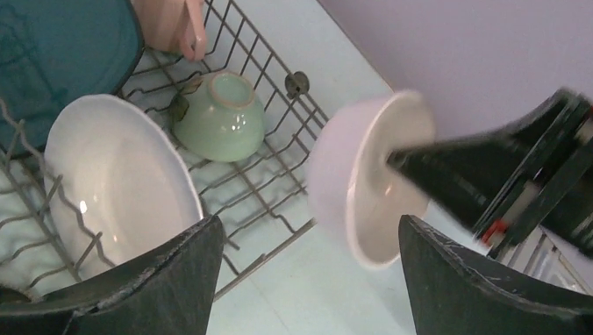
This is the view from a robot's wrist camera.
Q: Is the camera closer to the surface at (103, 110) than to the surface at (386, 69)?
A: Yes.
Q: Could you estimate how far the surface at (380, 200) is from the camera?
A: 0.272 m.
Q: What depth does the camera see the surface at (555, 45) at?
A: 0.561 m.
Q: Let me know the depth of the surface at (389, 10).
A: 0.717 m.
